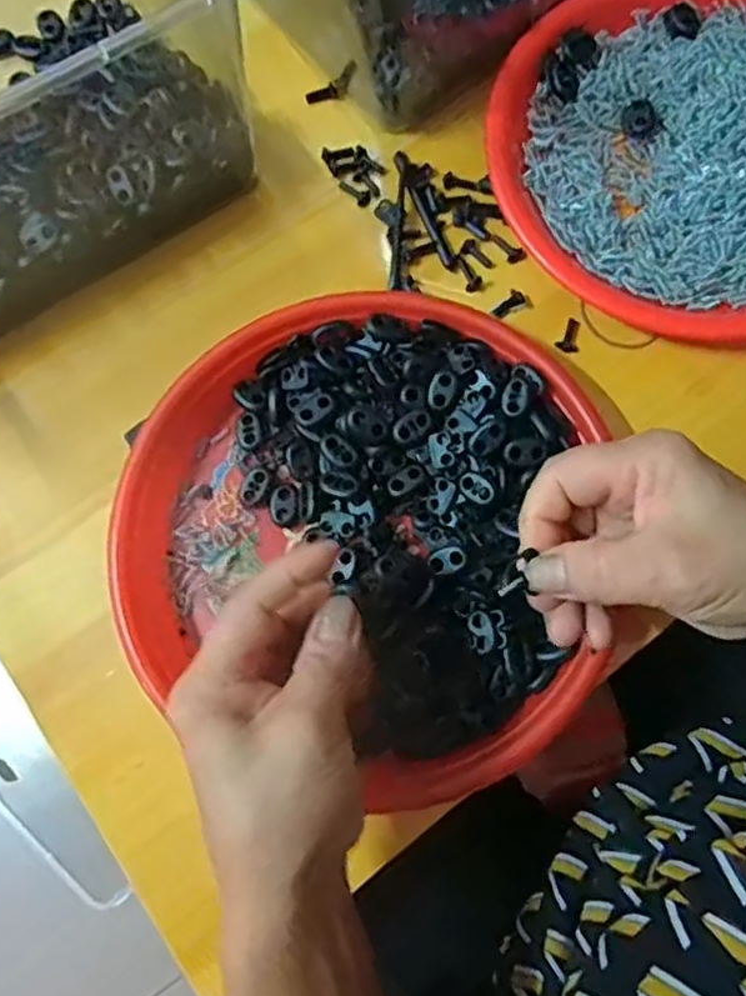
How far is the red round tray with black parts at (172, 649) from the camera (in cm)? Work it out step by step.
Endpoints: (367, 290), (370, 814)
Real size: about 25.1 cm
Apparent size = sqrt((370 - 367)^2 + (814 - 290)^2) = 524 px
Focal length: about 770 px
Distance = focal length * real size / apparent size = 770 * 25.1 / 524 = 36.9 cm
